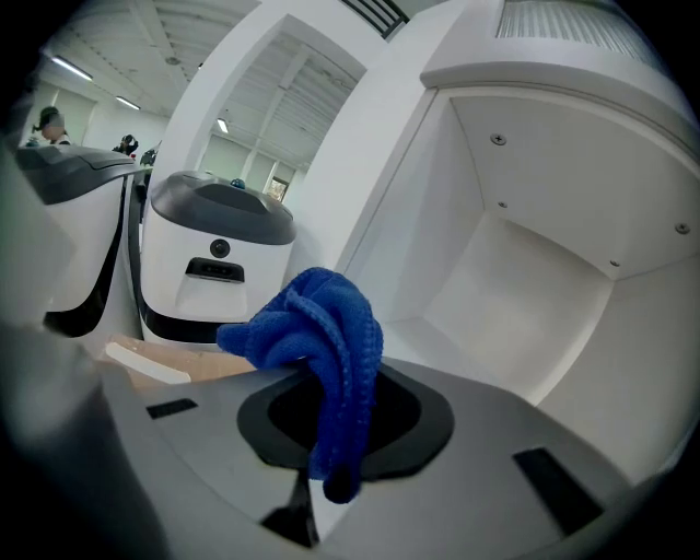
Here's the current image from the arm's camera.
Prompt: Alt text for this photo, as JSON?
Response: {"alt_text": "Fisheye view of a bunched blue cloth in front of white and grey machines in a bright room"}

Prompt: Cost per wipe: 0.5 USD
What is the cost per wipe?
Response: The cost per wipe is 0.5 USD.

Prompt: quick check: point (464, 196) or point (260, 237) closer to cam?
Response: It's point (464, 196).

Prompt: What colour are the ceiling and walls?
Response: The ceiling and walls are white.

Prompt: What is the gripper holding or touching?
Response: A blue cloth

